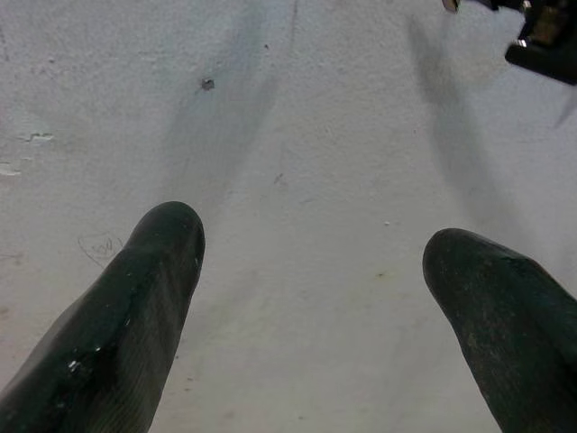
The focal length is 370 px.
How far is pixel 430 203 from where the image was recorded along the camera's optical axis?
31.5 cm

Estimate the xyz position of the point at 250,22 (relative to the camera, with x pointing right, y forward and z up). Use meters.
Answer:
(-0.024, 0.216, 0.116)

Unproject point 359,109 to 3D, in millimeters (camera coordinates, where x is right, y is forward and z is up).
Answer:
(48, 258, 76)

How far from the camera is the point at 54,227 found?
0.856 ft

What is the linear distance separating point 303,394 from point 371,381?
0.086 meters

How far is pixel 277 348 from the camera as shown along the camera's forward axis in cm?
37.9

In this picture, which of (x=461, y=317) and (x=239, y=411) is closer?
(x=461, y=317)

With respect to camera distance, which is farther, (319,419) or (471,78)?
(319,419)

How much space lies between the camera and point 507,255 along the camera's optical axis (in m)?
0.079

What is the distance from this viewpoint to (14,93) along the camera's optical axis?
8.32 inches

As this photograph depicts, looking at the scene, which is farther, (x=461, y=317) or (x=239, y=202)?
(x=239, y=202)

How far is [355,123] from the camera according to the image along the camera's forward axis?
0.262m

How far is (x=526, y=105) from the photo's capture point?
0.283 metres

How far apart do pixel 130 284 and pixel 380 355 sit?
40.5 centimetres

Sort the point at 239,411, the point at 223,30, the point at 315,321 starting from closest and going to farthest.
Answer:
the point at 223,30 < the point at 315,321 < the point at 239,411

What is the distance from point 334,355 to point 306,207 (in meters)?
0.198

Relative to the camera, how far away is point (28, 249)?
0.266 metres

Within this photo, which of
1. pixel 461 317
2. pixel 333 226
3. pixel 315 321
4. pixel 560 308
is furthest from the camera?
pixel 315 321

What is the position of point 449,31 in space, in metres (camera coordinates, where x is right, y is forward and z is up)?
(0.105, 0.241, 0.124)

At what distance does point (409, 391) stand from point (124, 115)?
463 millimetres

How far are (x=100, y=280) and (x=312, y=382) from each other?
404 millimetres

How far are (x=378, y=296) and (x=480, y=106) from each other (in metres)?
0.195

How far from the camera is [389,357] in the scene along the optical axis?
42.6 cm
